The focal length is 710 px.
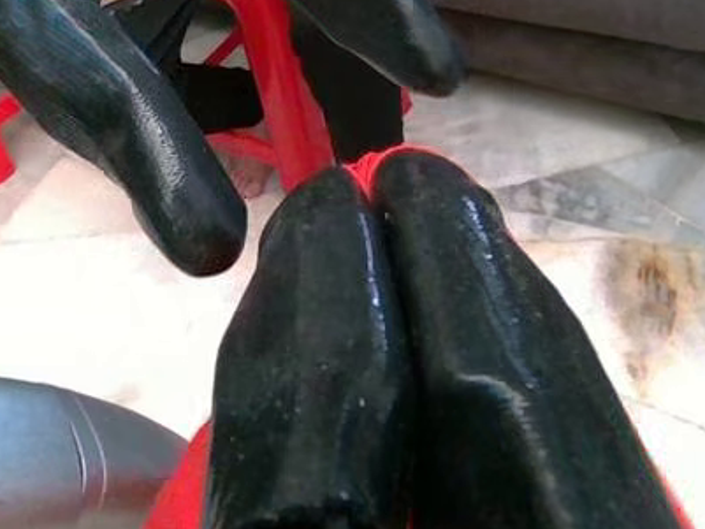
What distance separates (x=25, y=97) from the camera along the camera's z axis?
0.401 feet

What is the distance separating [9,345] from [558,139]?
0.88 meters

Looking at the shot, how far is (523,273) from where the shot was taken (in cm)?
7.0

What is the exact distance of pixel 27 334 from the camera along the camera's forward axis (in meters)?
1.02

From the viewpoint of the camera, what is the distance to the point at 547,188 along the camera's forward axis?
42.35 inches

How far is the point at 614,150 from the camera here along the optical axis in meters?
1.11

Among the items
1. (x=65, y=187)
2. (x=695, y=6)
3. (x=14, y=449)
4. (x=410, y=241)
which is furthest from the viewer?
(x=65, y=187)

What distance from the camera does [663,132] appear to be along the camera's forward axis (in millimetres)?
1117

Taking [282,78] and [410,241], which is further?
[282,78]

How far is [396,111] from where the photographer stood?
826 mm

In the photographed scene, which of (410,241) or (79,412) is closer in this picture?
(410,241)

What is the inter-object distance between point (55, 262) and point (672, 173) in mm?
945

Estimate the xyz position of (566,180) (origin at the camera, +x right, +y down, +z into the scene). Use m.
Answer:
(0.316, -0.127, 1.083)

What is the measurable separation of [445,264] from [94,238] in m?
1.15

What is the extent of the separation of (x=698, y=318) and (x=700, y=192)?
0.685 ft

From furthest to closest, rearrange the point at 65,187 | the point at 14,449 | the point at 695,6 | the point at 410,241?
1. the point at 65,187
2. the point at 695,6
3. the point at 14,449
4. the point at 410,241

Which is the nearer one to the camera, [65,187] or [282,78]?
[282,78]

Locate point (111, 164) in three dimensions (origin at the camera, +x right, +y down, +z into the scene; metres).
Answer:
(-0.041, -0.017, 0.118)

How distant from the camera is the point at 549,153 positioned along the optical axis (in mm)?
1117

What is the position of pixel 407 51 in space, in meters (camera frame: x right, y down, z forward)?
(0.012, -0.048, 0.159)

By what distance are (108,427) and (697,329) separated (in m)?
0.81

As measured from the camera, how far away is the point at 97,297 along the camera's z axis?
3.448 ft

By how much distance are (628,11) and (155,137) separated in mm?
944
